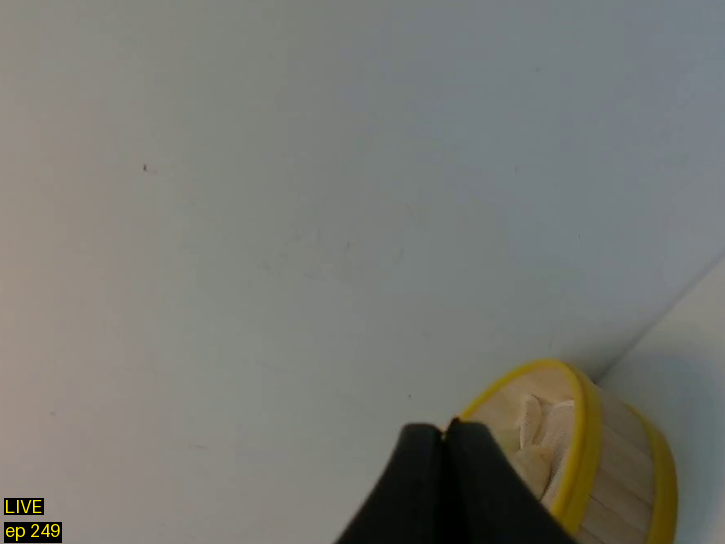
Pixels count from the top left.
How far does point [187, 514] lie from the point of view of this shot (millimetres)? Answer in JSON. {"answer_mm": 731}
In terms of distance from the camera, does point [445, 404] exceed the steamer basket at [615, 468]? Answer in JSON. {"answer": true}
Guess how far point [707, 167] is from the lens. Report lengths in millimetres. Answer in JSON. {"answer_mm": 515}
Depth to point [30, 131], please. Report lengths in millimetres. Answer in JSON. {"answer_mm": 586}
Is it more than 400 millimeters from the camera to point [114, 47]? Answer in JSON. {"answer": true}
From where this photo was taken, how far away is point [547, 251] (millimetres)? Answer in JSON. {"answer_mm": 561}
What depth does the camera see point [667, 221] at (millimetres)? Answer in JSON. {"answer_mm": 537}
